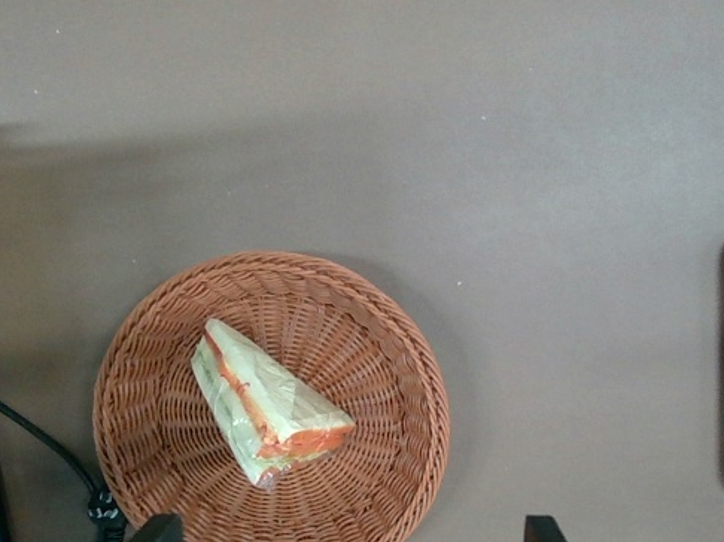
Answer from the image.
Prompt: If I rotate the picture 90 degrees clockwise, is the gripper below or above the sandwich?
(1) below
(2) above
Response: 1

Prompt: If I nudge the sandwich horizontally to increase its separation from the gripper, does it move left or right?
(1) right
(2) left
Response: 2

